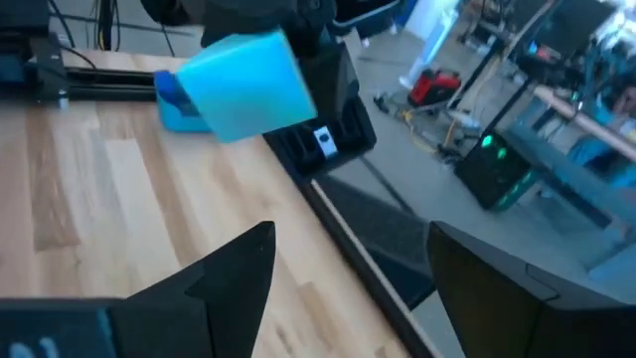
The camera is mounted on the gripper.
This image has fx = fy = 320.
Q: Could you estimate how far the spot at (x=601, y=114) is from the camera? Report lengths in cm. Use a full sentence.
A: The distance from the camera to the spot at (x=601, y=114) is 287.2 cm.
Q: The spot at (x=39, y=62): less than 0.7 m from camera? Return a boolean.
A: true
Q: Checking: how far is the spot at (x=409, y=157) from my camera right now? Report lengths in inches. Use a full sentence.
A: The spot at (x=409, y=157) appears at a camera distance of 117.0 in.
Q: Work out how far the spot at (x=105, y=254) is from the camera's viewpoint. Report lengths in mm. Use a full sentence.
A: The spot at (x=105, y=254) appears at a camera distance of 374 mm.
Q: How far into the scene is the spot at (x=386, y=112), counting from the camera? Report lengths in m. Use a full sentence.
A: Seen from the camera, the spot at (x=386, y=112) lies at a depth of 3.549 m.
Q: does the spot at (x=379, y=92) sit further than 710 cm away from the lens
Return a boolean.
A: false
